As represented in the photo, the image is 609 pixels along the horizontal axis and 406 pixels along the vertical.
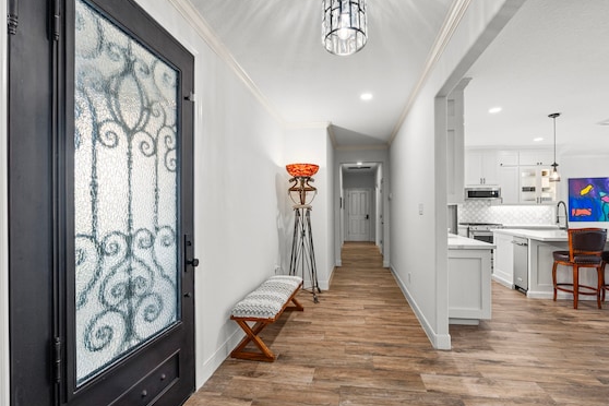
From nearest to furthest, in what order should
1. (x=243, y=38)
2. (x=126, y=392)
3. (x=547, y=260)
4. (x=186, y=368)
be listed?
(x=126, y=392)
(x=186, y=368)
(x=243, y=38)
(x=547, y=260)

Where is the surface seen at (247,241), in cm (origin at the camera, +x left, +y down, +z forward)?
(55, 38, 292)

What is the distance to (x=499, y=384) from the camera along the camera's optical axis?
1.93 metres

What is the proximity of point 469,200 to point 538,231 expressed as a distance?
5.83 ft

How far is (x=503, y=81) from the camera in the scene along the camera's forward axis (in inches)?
115

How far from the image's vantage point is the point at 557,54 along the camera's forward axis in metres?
2.36

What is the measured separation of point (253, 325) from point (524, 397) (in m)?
2.24

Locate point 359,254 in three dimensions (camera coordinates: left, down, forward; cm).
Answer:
(-146, 136, 762)

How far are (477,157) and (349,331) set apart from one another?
5.06 m

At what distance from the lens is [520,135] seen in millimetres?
5041

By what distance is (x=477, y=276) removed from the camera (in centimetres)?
286

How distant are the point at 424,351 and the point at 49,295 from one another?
250cm

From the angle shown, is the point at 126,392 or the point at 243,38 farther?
the point at 243,38

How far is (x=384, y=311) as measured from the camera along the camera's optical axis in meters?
3.42

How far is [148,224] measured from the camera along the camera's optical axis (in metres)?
1.62

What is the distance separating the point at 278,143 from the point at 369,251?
5026 mm

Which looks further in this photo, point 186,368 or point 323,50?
point 323,50

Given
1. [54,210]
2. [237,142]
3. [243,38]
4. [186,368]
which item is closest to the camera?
[54,210]

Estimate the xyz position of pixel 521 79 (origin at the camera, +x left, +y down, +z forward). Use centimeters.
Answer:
(-217, -124, 286)

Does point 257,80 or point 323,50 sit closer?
point 323,50

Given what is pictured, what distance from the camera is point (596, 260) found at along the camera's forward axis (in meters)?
3.29

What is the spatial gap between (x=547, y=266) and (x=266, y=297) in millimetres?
3787

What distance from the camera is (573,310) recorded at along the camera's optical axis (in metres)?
3.30
